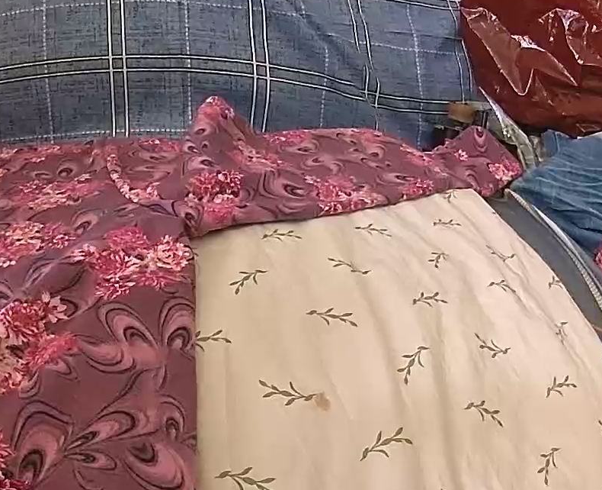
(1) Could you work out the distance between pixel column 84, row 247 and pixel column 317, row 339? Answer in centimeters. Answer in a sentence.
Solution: The estimated distance from pixel column 317, row 339 to pixel column 84, row 247 is 13.9 centimeters.
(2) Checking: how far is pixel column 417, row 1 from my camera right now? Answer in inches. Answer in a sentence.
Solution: From the lens, pixel column 417, row 1 is about 21.7 inches away.
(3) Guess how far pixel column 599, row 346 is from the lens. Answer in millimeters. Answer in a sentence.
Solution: The depth of pixel column 599, row 346 is 290 millimeters.
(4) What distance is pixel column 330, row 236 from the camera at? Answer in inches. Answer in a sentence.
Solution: The camera is separated from pixel column 330, row 236 by 12.6 inches.
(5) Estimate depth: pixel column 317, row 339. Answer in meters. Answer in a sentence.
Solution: Looking through the camera, pixel column 317, row 339 is about 0.243 meters away.
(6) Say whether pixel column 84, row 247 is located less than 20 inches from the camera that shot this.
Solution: Yep
